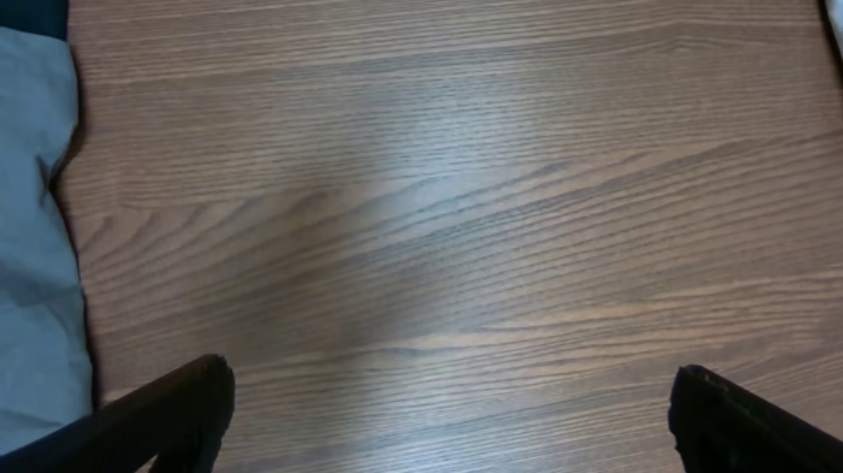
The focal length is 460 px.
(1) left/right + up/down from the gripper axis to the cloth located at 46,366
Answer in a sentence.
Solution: The sideways and vertical offset from the gripper's axis to the cloth located at 46,366 is 26.0 cm to the left and 13.8 cm down.
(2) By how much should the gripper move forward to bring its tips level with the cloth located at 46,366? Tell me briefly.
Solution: Approximately 14.7 cm.
